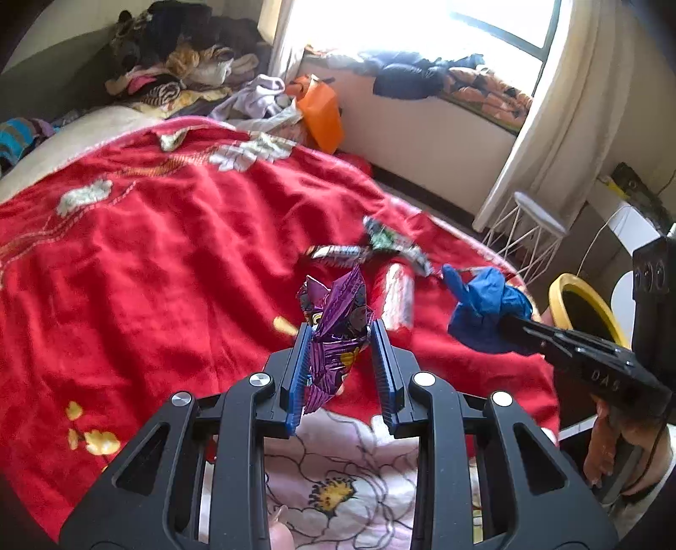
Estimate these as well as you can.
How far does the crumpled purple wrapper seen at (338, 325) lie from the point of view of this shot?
Its depth is about 4.1 inches.
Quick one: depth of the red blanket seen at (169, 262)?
I'd say 7.2 inches.
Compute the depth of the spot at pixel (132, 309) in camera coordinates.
It's about 5.5 inches away.
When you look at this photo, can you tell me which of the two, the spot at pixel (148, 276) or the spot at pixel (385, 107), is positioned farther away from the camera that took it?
Probably the spot at pixel (385, 107).
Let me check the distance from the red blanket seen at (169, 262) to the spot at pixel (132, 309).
2.2 inches or so.
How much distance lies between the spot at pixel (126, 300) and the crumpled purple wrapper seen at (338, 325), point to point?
About 6.2 inches apart.
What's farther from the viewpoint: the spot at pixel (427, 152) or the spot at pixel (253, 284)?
The farther one is the spot at pixel (427, 152).
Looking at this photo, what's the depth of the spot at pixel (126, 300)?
Estimated at 5.6 inches.
